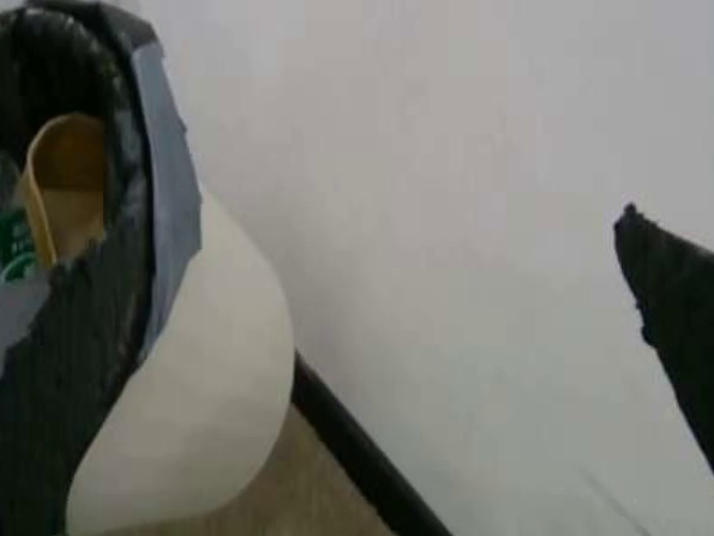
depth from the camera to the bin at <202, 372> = 36.8 cm
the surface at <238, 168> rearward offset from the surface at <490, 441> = 19.0 cm
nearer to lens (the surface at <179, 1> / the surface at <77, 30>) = The surface at <77, 30>
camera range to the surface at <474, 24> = 45.5 cm
